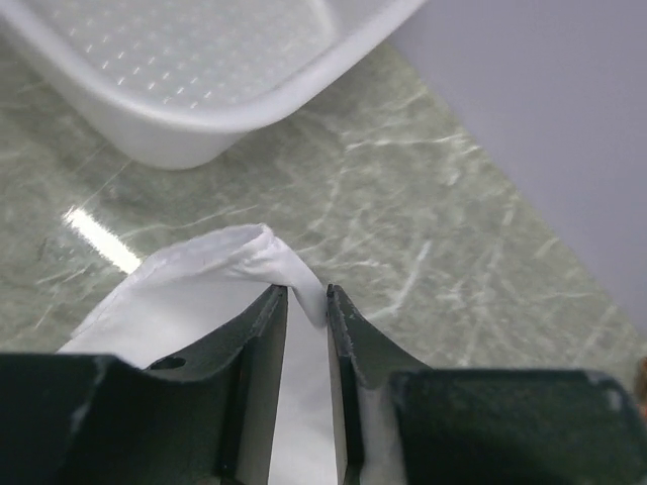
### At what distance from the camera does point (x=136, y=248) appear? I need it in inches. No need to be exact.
13in

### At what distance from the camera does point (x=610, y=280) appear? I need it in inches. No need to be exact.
22in

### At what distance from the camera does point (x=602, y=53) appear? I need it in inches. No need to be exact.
15in

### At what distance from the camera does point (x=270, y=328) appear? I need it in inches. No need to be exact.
4in

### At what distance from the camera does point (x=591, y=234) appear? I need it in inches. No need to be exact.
21in

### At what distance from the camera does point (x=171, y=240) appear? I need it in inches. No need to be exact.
13in

